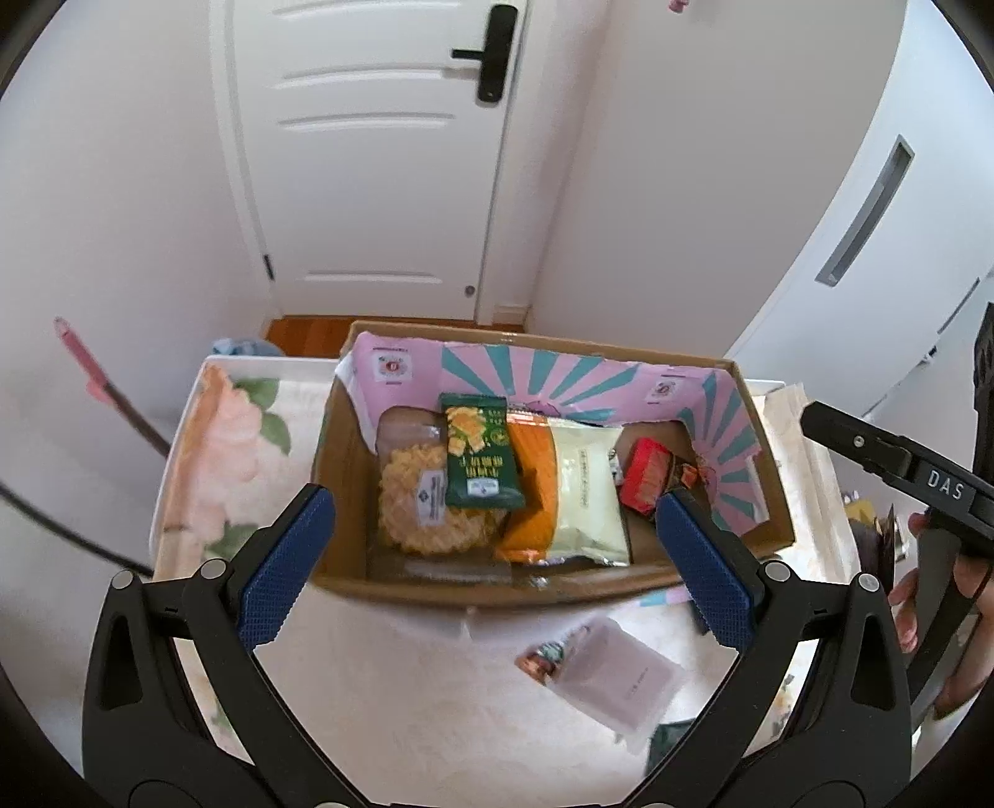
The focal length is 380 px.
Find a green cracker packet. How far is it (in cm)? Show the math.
Location: (480, 460)
Opposite edges: (447, 455), (513, 452)
Apparent size = sqrt((513 - 447)^2 + (455 - 452)^2) = 66 px
Actual size ≈ 4.7 cm
Distance = focal length * actual size / apparent size = 380 * 4.7 / 66 = 27.1 cm
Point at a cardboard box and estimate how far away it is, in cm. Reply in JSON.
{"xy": [497, 590], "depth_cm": 16.8}
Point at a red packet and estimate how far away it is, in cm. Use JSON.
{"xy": [647, 478], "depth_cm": 30.4}
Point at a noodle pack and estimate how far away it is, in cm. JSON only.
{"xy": [422, 510], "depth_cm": 25.0}
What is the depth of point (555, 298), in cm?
107.6
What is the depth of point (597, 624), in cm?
22.8
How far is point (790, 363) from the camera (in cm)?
41.6
